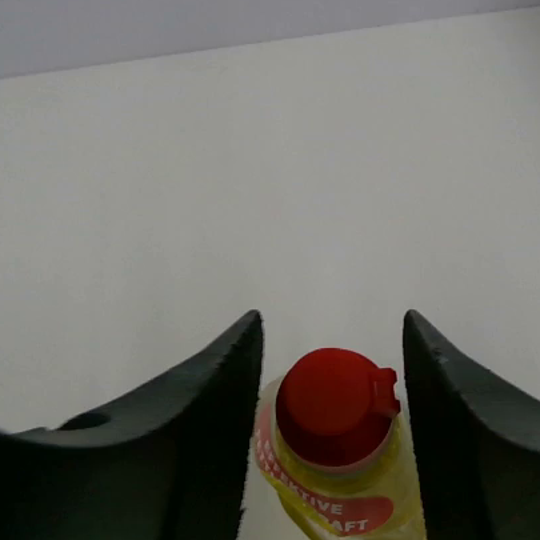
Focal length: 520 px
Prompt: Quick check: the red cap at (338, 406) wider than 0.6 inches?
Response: Yes

